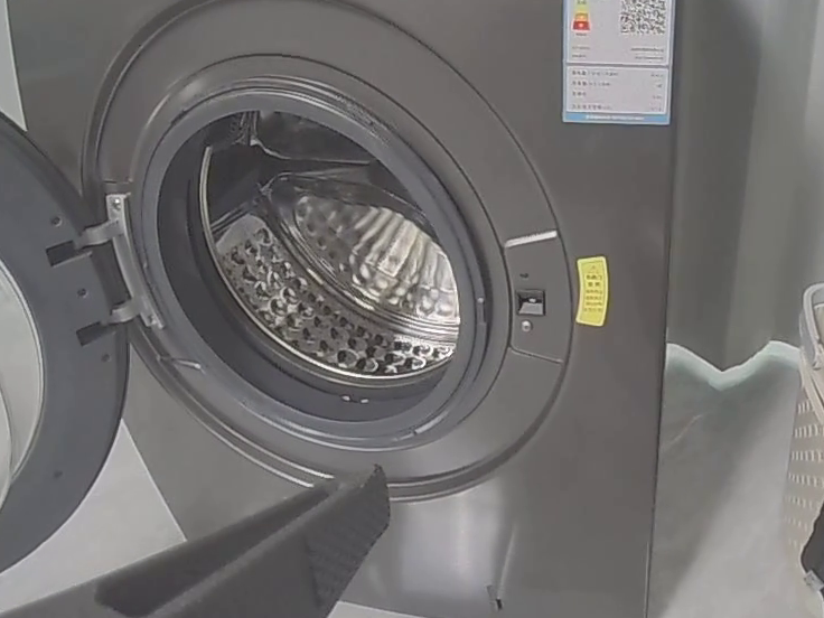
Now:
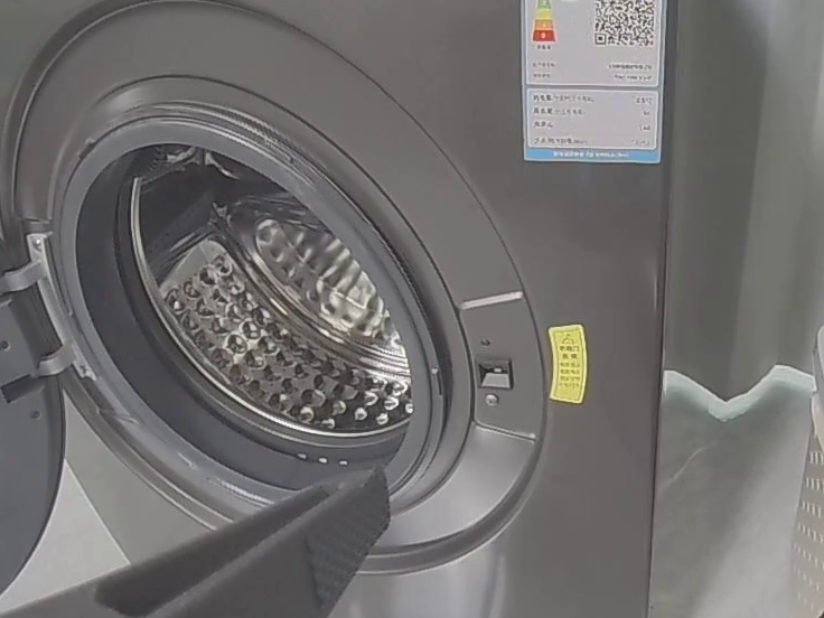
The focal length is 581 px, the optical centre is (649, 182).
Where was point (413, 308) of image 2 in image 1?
[465, 245]
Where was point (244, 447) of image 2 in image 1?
[294, 388]
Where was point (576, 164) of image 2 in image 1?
[604, 125]
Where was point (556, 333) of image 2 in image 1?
[584, 263]
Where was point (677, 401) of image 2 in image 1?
[679, 372]
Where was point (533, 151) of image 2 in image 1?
[570, 114]
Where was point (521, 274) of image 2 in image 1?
[557, 216]
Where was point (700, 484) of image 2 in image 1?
[699, 446]
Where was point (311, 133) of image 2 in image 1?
[387, 102]
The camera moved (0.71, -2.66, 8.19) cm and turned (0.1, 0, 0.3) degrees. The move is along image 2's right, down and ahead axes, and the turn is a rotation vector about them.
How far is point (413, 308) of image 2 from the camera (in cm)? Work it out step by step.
In image 1: (465, 245)
Lens distortion: too large to triangulate
Estimated depth ≈ 31.9 cm
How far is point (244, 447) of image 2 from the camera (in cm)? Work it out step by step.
In image 1: (294, 388)
Lens distortion: too large to triangulate
Estimated depth ≈ 41.8 cm
